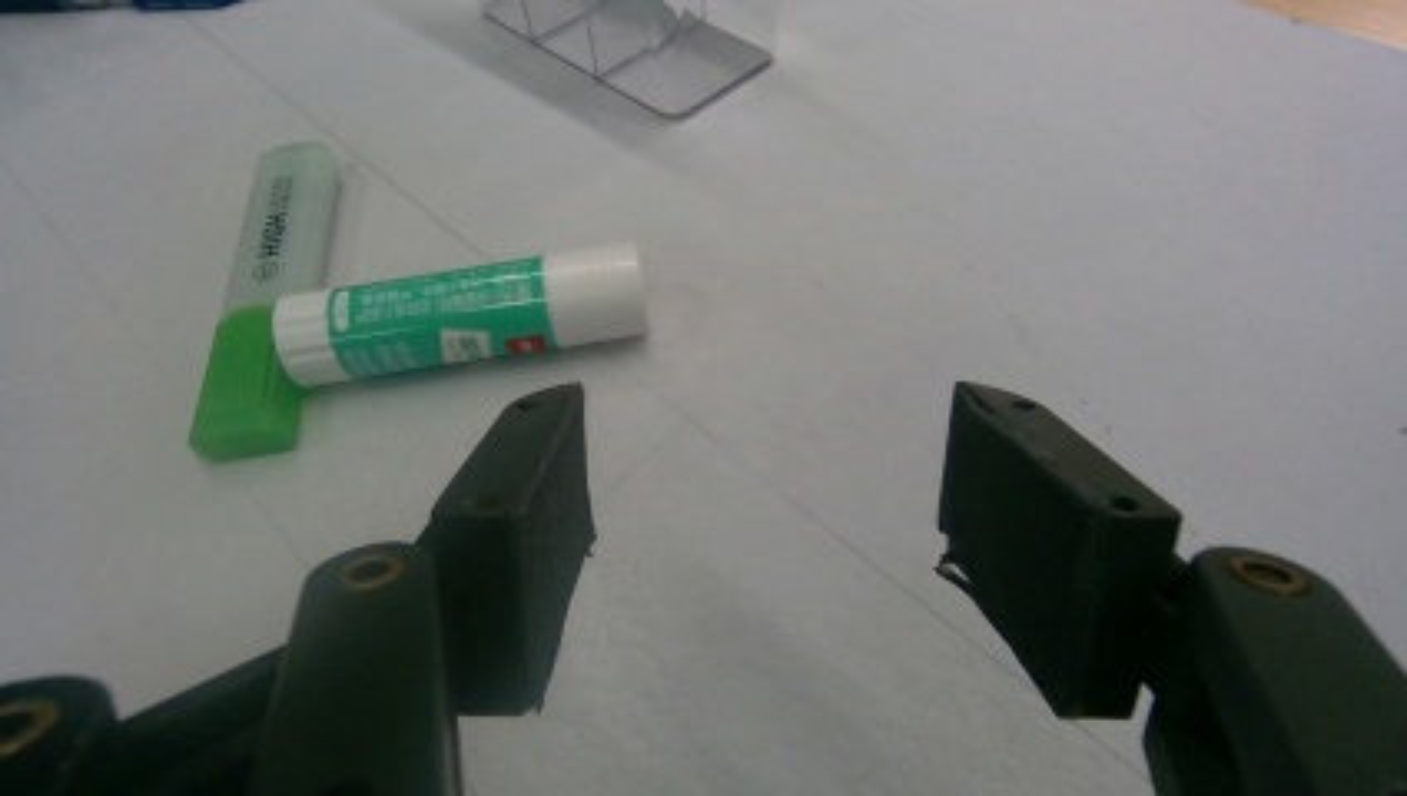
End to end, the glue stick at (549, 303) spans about 9.4 cm.
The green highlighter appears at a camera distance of 18.1 cm.
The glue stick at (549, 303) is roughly 2.4 cm across.
